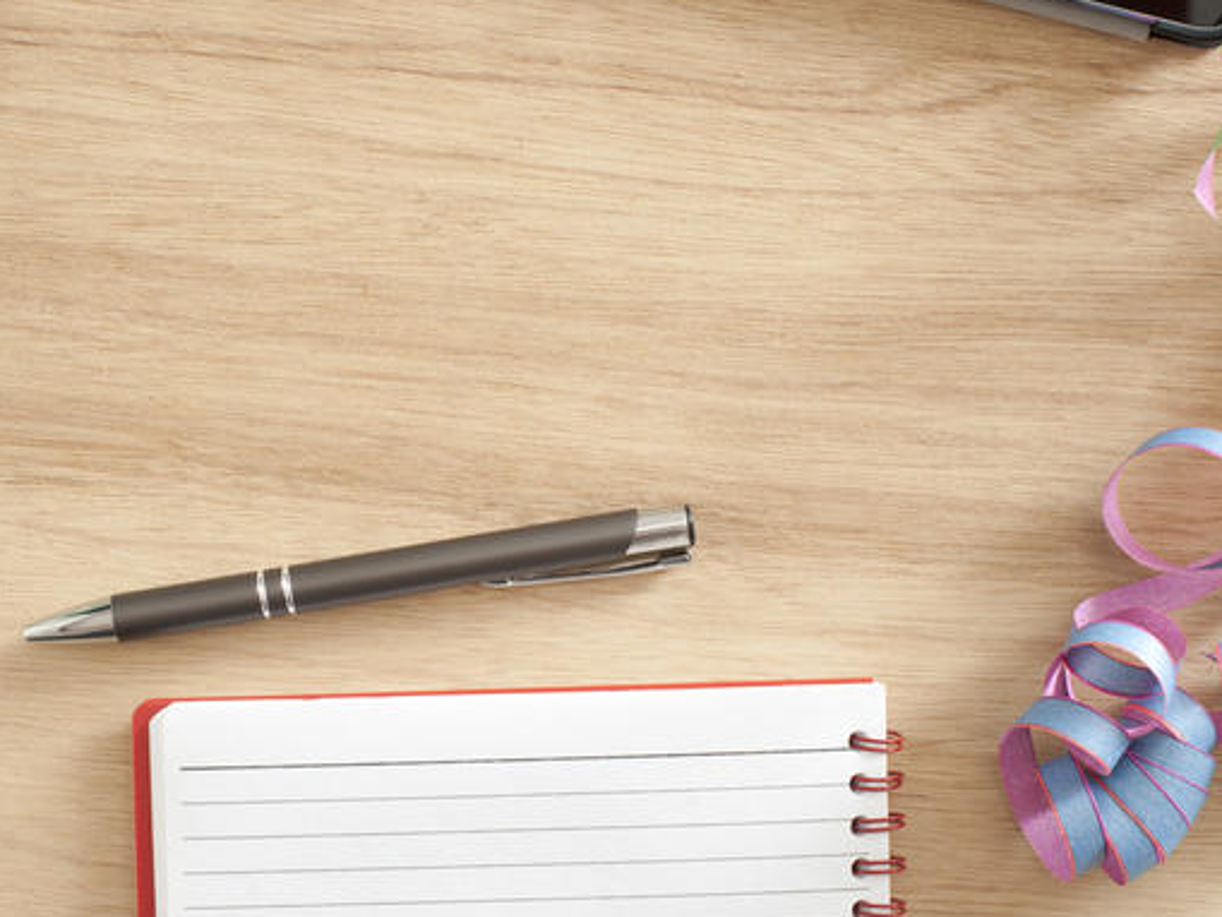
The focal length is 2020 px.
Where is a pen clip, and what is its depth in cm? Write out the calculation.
Pixel: (596, 572)
Opposite edges: (483, 584), (690, 558)
Span in pixels = √((690 - 483)² + (584 - 558)²) = 209 px
Real span ≈ 4.5 cm
Depth = focal length × real span / span in pixels = 2020 × 4.5 / 209 = 43.5 cm
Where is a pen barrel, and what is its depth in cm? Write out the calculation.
Pixel: (375, 574)
Opposite edges: (111, 618), (683, 517)
Span in pixels = √((683 - 111)² + (618 - 517)²) = 581 px
Real span ≈ 12.3 cm
Depth = focal length × real span / span in pixels = 2020 × 12.3 / 581 = 42.8 cm
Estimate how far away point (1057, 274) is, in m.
0.443
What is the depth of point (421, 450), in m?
0.438
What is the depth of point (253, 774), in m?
0.428
